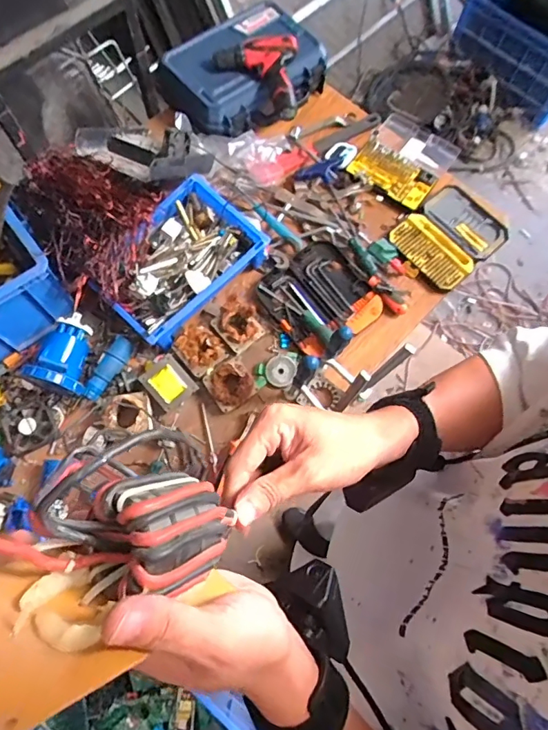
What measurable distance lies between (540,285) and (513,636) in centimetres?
213.4

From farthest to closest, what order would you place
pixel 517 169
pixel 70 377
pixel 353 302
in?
pixel 517 169, pixel 353 302, pixel 70 377

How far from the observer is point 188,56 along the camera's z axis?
1068mm

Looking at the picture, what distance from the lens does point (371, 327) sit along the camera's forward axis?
0.99 meters

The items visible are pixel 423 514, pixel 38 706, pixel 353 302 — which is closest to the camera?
pixel 38 706

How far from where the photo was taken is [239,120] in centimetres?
104.8

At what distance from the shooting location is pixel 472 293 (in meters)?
1.95

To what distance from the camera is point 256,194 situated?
1045mm

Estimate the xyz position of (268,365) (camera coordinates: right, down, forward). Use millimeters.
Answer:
(-10, 1, 905)

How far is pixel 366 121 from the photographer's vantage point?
3.923ft

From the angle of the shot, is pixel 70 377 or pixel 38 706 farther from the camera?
pixel 70 377

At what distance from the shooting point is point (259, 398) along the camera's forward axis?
0.91m

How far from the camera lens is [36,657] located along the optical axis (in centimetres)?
17.3

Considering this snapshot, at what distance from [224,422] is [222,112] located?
0.70 metres

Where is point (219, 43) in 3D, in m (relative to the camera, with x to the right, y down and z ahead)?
(-0.129, -0.756, 1.077)

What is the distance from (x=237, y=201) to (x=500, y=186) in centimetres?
188.0

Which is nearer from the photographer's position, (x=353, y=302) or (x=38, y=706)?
(x=38, y=706)

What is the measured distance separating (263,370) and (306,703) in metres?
0.68

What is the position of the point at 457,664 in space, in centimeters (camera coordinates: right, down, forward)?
(10.8, 17.6, 26.9)

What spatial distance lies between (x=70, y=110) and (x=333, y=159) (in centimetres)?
83.6

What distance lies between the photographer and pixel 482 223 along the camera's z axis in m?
1.07

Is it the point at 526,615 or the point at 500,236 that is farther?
the point at 500,236

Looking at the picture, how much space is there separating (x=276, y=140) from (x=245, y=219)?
0.812ft
